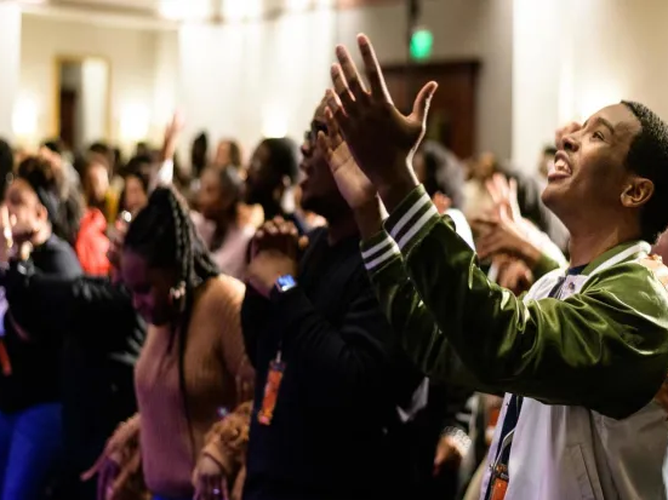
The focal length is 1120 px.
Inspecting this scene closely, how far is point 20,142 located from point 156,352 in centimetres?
1399

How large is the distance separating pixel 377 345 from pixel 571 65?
26.2 ft

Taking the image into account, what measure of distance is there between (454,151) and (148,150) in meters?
3.61

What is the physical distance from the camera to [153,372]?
123 inches

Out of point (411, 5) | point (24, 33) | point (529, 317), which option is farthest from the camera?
point (24, 33)

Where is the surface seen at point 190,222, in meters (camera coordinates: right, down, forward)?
(-0.42, -0.08, 3.31)

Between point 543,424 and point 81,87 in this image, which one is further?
point 81,87

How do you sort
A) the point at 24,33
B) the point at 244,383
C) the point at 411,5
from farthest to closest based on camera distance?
the point at 24,33, the point at 411,5, the point at 244,383

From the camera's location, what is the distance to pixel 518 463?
1884 millimetres

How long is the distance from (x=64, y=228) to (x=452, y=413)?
2.53m

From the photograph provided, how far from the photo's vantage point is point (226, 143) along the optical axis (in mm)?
9122

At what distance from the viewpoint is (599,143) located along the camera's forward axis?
1939 mm

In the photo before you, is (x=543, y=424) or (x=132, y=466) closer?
(x=543, y=424)

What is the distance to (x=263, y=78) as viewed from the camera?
600 inches

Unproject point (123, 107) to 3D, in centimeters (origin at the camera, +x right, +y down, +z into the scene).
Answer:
(-339, -230, 1799)

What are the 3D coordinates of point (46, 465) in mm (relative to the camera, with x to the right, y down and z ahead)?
(-1053, 791, 4107)

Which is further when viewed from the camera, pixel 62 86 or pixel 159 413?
pixel 62 86

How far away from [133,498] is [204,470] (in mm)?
533

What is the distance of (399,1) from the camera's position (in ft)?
42.3

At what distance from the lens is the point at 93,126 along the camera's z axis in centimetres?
1841

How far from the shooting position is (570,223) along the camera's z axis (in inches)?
77.4

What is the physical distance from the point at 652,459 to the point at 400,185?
0.62 metres

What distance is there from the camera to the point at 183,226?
3266 millimetres
